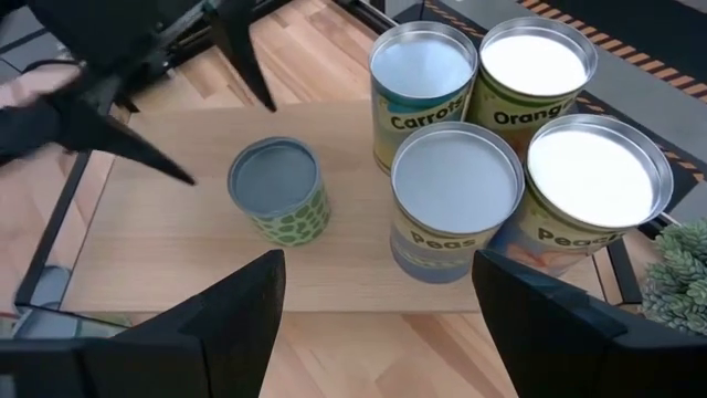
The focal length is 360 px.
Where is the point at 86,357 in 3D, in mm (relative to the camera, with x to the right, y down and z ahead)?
(-26, 16, 35)

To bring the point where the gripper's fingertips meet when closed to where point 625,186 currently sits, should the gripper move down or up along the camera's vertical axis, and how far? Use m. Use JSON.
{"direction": "up", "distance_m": 0.026}

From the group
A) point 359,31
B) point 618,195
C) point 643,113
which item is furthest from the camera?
point 643,113

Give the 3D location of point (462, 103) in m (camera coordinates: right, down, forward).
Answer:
(0.073, -0.064, 0.234)

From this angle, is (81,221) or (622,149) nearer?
(622,149)

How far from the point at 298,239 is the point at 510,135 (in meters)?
0.170

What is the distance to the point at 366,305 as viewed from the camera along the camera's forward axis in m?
0.263

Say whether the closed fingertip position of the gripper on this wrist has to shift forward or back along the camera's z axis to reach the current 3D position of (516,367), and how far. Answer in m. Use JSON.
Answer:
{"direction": "back", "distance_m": 0.024}

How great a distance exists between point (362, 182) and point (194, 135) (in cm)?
17.0

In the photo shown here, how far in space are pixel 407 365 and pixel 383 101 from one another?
0.905ft

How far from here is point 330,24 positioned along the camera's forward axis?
62.3 centimetres

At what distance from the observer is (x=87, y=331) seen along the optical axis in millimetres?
347

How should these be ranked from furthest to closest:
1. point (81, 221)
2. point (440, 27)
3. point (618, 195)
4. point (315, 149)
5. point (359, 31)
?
point (359, 31)
point (81, 221)
point (315, 149)
point (440, 27)
point (618, 195)

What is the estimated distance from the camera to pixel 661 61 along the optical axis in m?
1.573

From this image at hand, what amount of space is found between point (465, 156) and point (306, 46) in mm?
490

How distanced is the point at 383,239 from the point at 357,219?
28 mm

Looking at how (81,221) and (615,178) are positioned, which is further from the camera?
(81,221)

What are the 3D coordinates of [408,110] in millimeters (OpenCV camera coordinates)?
(36, -57, 226)

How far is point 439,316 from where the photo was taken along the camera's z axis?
39.0 centimetres

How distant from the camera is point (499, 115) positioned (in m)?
0.232

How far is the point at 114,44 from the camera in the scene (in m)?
0.183

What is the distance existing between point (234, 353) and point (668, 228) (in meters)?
0.409

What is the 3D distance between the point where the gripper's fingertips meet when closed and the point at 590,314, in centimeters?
5.5

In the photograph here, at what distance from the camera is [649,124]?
1.432 meters

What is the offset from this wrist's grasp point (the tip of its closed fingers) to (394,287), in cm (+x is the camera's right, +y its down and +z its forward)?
(2.2, 4.7, 15.9)

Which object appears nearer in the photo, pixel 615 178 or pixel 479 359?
pixel 615 178

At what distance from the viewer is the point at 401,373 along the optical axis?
14.50 inches
